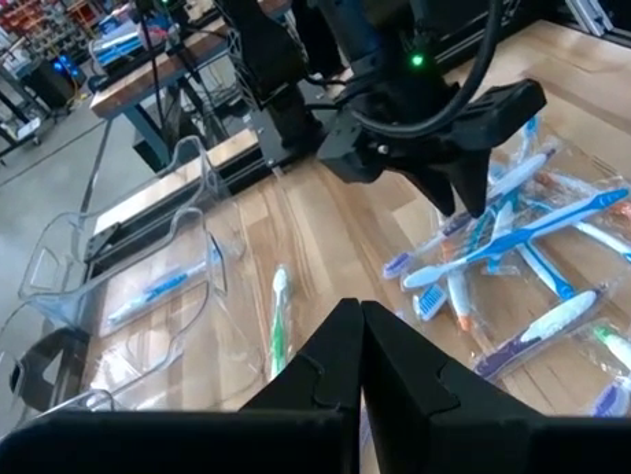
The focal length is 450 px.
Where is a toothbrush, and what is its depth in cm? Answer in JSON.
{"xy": [587, 206], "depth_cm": 34.7}
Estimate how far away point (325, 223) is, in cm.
51.4
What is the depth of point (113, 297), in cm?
60.7
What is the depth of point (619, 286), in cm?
31.3
